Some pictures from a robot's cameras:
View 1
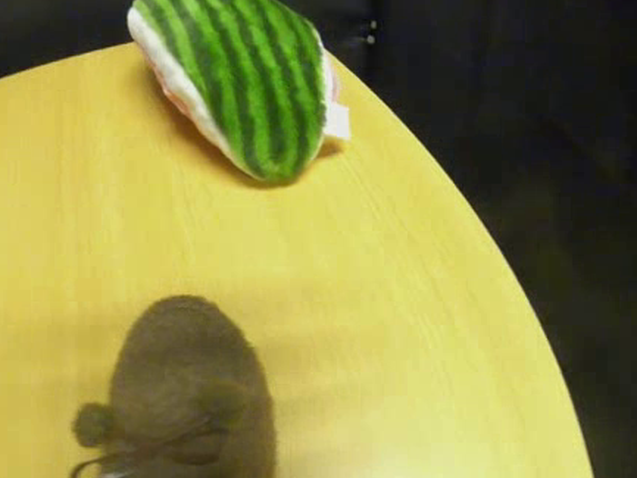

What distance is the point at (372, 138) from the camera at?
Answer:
44.0 centimeters from the camera.
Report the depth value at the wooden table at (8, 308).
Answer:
Approximately 29.5 centimeters.
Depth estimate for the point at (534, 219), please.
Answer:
Somewhere near 77.4 centimeters.
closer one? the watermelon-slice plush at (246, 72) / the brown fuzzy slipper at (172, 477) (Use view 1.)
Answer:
That's the brown fuzzy slipper.
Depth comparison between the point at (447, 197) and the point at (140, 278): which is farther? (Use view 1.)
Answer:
the point at (447, 197)
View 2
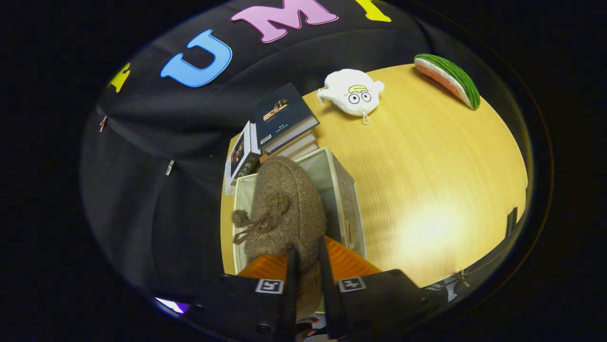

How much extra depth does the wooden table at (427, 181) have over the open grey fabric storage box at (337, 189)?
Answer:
Around 8.2 centimeters, I think.
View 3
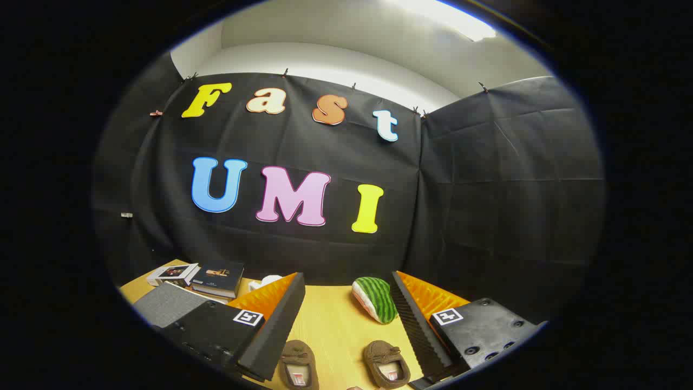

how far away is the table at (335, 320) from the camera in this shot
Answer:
The depth is 48.7 centimeters.
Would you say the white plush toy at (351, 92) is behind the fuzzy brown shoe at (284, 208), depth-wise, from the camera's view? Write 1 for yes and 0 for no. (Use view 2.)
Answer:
1
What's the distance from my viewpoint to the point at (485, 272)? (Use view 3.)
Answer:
The camera is 61.2 centimeters from the point at (485, 272).
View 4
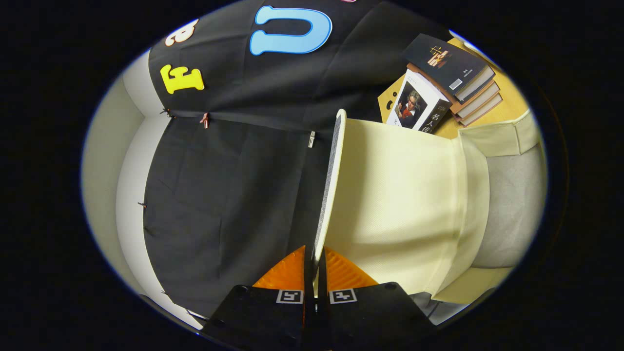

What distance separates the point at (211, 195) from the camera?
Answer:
Somewhere near 70.6 centimeters.
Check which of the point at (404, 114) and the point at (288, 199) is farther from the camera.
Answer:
The point at (288, 199) is further.
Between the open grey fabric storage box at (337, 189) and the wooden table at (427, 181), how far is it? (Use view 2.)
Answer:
My estimate is 23.6 centimeters.
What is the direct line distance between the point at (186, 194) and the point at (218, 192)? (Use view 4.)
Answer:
Around 20.9 centimeters.
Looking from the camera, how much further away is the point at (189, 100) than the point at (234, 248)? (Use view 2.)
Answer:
Close to 29.0 centimeters.
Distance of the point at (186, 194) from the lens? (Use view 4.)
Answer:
Its depth is about 66.7 centimeters.
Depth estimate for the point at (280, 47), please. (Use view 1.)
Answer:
Maybe 34.7 centimeters.
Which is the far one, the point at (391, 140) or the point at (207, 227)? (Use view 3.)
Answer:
The point at (391, 140) is the more distant one.
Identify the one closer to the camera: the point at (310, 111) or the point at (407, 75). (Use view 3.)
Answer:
The point at (310, 111) is closer to the camera.
